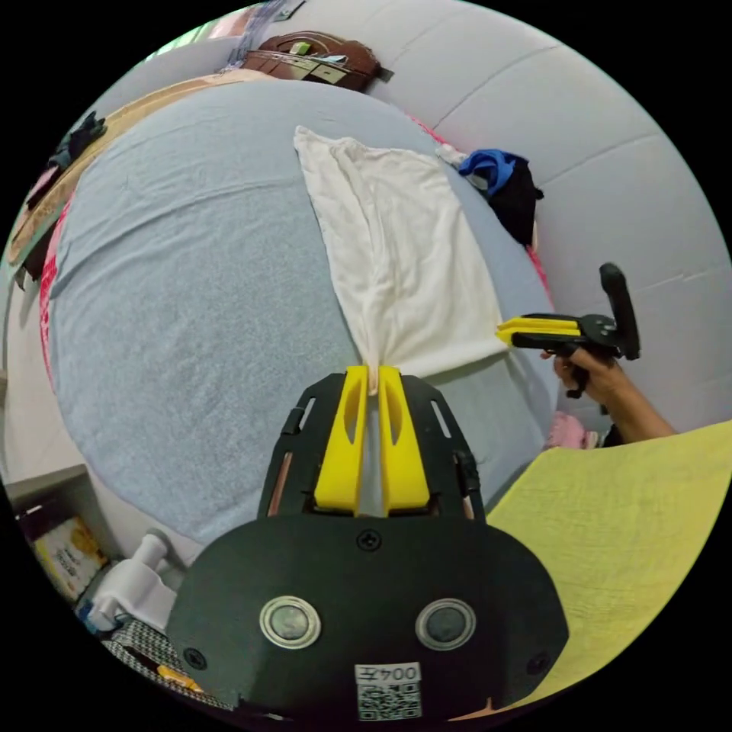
Is it the case that the spot at (226, 419) lies farther from the camera than the spot at (362, 284)? True or false?
False.
Is it the case that the spot at (317, 348) lies farther from the camera than the spot at (418, 438)? True or false?
True.
Is it the case that the spot at (183, 410) lies farther from the camera than the spot at (401, 328)? True or false?
False.
Find the distance between the spot at (260, 347) and the camera. Give it in mm. Number only.
172
Length of the straight line joining the spot at (226, 419) and the spot at (317, 348)? Give it in mm. Number only.
103
